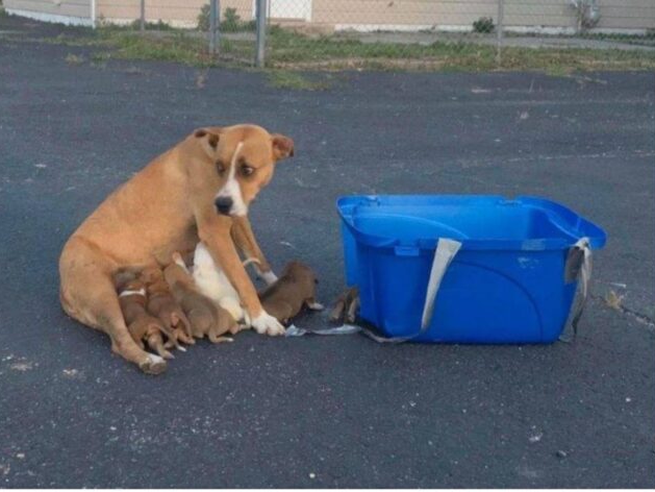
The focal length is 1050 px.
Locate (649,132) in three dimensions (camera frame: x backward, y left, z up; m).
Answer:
(-11.35, -3.49, 1.22)

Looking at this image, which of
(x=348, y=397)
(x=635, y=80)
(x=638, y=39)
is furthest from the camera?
(x=638, y=39)

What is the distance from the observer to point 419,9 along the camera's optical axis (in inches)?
898

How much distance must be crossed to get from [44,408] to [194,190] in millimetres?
1408

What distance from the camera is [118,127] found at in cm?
1030

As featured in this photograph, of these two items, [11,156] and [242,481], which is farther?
[11,156]

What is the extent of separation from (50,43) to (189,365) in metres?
15.7

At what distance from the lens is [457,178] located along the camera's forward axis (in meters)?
8.50

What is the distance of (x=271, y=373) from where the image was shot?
4.51 m

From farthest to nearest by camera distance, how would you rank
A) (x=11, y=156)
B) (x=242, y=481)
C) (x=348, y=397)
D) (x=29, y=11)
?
(x=29, y=11) → (x=11, y=156) → (x=348, y=397) → (x=242, y=481)

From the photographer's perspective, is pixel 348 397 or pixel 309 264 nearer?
pixel 348 397

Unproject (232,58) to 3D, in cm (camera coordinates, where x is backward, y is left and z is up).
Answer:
(-1574, 142, 281)

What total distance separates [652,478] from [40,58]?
1449cm

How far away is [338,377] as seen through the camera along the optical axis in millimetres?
4480

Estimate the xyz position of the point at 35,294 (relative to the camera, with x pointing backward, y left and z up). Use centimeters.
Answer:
(-542, 151, -25)

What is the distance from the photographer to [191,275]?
16.6 ft

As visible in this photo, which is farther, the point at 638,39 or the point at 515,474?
the point at 638,39

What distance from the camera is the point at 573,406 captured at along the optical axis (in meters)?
4.31

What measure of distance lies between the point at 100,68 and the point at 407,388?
1166 cm

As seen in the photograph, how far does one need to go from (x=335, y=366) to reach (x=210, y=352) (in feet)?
1.87

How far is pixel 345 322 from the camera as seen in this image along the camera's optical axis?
199 inches

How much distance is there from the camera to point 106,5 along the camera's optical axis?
2203 centimetres

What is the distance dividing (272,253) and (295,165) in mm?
2683
